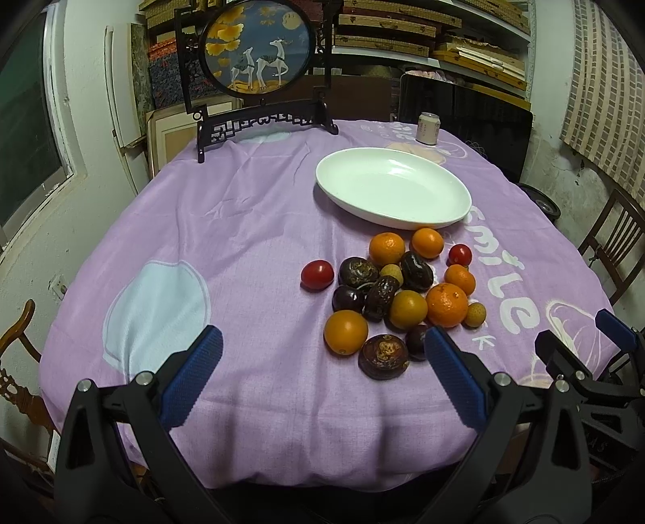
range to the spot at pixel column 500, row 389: 5.5 centimetres
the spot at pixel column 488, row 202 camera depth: 38.5 centimetres
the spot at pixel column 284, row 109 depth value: 59.8 centimetres
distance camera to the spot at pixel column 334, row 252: 28.6 centimetres
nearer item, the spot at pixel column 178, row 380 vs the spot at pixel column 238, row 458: The spot at pixel column 178, row 380
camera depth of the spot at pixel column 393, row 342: 18.7 centimetres
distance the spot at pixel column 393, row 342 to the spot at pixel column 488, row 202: 36.6 centimetres
